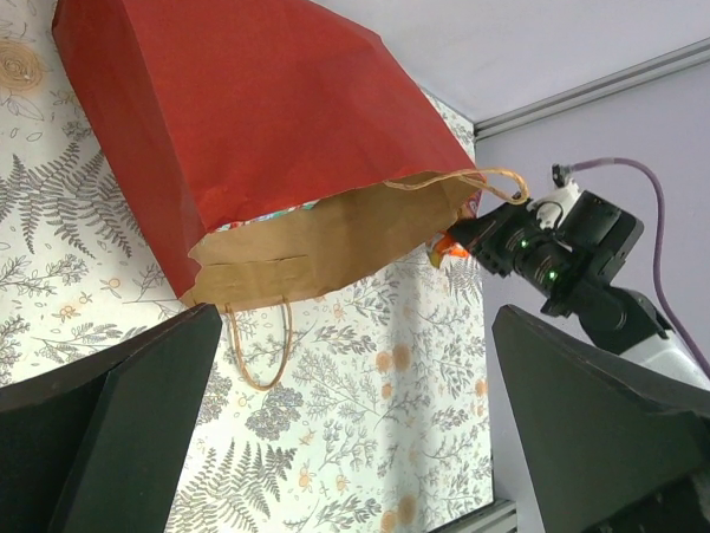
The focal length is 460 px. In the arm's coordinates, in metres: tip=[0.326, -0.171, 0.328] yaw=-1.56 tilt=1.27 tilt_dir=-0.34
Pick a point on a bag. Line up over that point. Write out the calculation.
Bag: at (241, 104)
Spot straight below the gripper: (60, 343)
Gap right in the image ≈ 0.038 m
Gap up in the image ≈ 0.153 m
Image right, in the arm's axes = (cos(yaw), sin(yaw)) = (cos(-1.56), sin(-1.56)) = (0.011, -1.000)
Image up, in the arm's axes = (-sin(yaw), cos(yaw)) = (1.000, 0.011)
Move = gap right × image right + gap up × image up = 0.038 × (0.011, -1.000) + 0.153 × (1.000, 0.011) = (0.153, -0.036) m
Target = tip + move = (0.326, -0.171) + (0.153, -0.036) = (0.479, -0.207) m
Distance to move = √(0.153² + (-0.036)²) = 0.157 m
Already lined up (within 0.02 m)? 0.157 ≥ 0.02, so no
